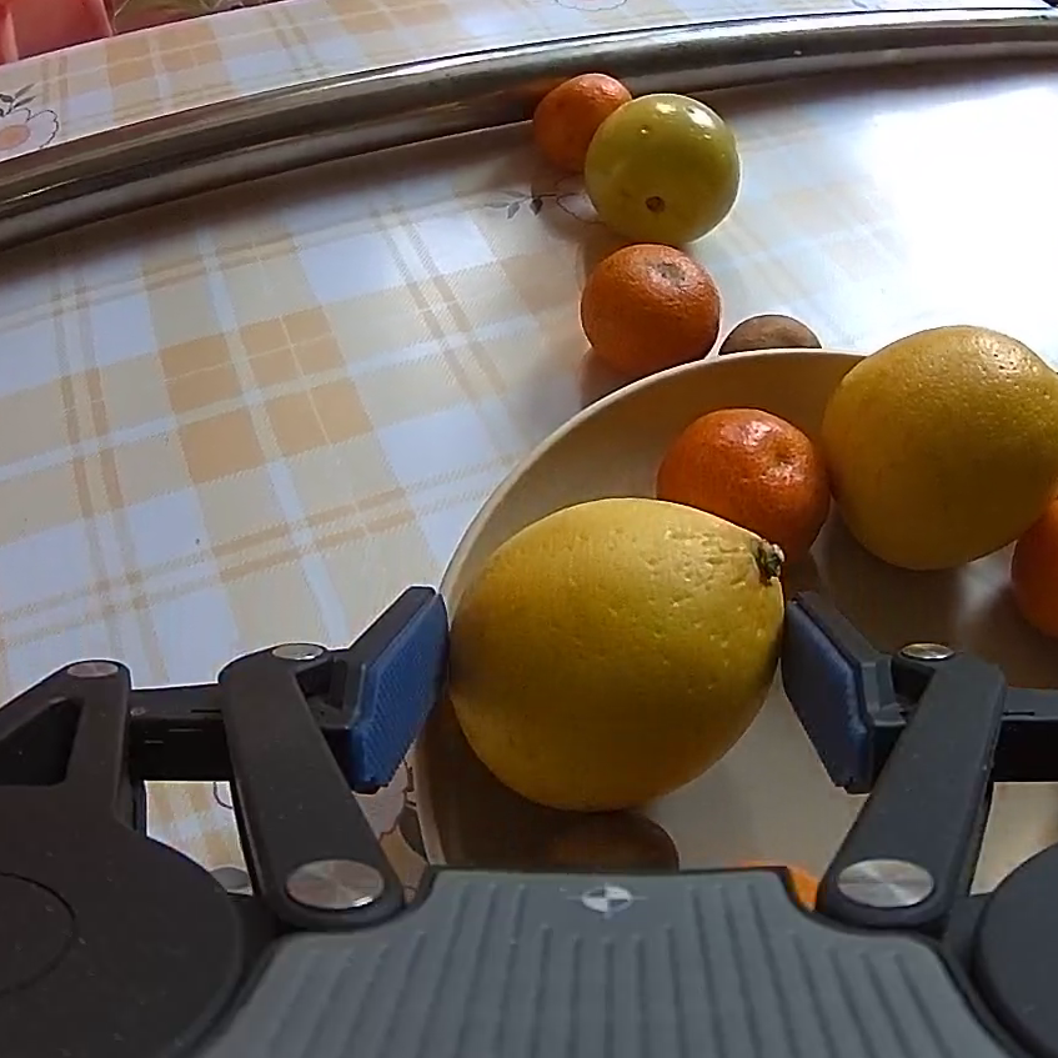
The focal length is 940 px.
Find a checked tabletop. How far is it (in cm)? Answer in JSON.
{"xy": [66, 419], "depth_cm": 21.8}
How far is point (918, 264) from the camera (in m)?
0.31
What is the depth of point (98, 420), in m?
0.22
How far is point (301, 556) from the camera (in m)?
0.20
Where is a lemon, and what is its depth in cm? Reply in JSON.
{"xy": [616, 650], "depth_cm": 12.6}
